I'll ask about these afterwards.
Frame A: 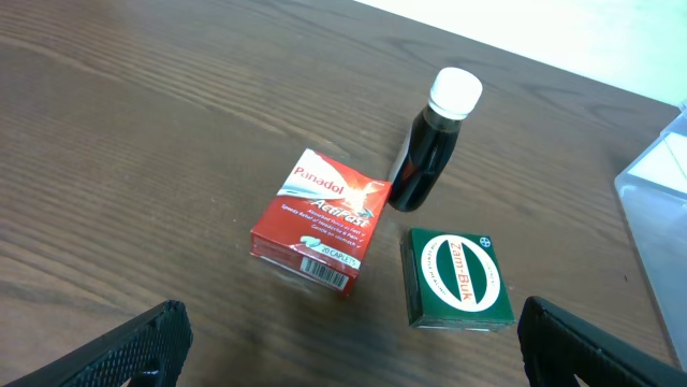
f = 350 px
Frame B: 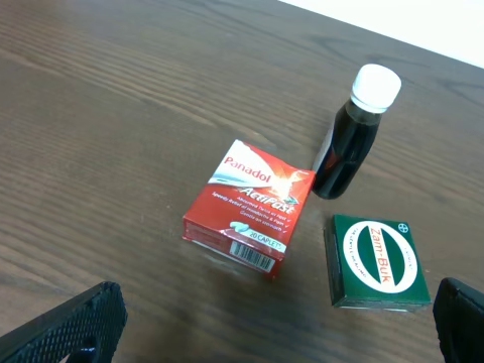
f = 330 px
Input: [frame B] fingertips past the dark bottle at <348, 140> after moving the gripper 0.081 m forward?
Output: no
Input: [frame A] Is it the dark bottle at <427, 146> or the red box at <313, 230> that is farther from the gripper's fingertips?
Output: the dark bottle
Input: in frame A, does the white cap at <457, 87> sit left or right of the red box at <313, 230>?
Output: right
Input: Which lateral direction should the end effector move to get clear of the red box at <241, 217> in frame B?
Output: right
